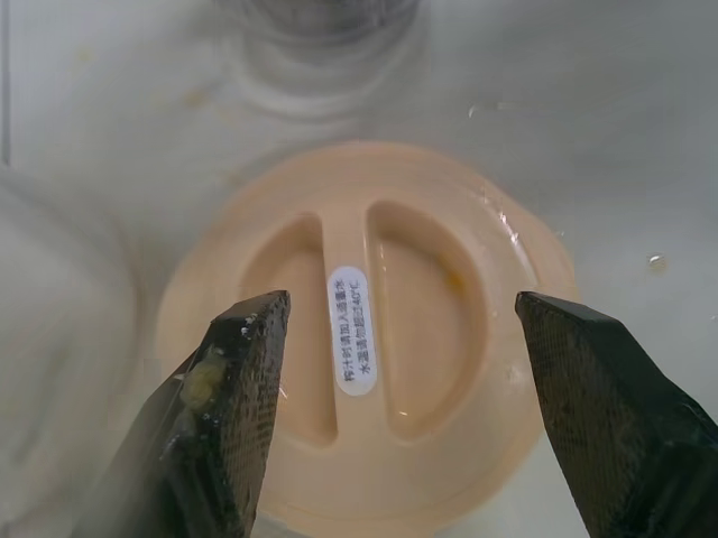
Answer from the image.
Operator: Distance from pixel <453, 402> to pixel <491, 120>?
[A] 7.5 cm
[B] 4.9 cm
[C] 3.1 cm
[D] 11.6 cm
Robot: D
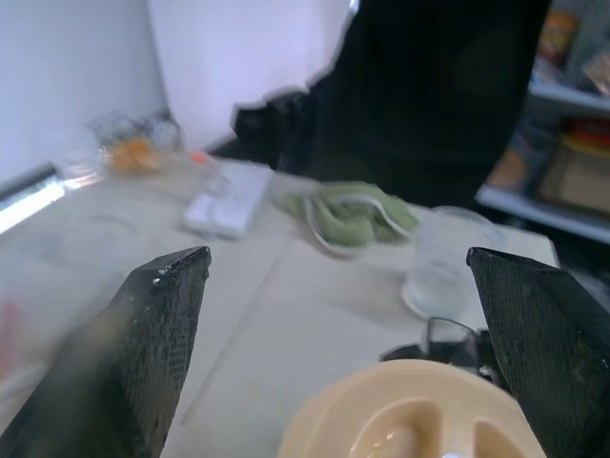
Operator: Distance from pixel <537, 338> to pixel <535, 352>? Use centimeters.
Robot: 0.3 cm
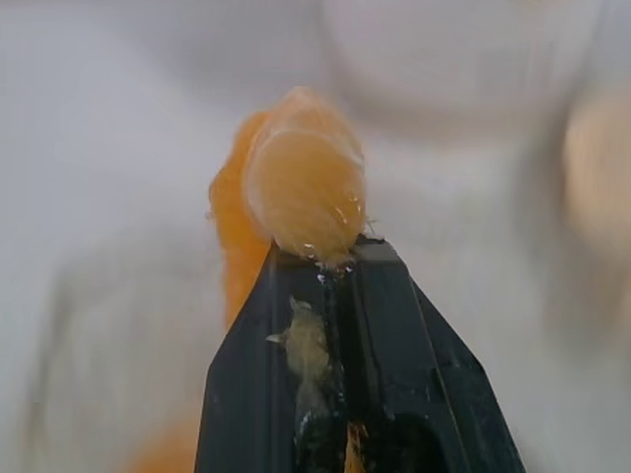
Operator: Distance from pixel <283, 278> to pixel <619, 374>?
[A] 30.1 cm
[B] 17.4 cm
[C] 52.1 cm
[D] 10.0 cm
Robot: B
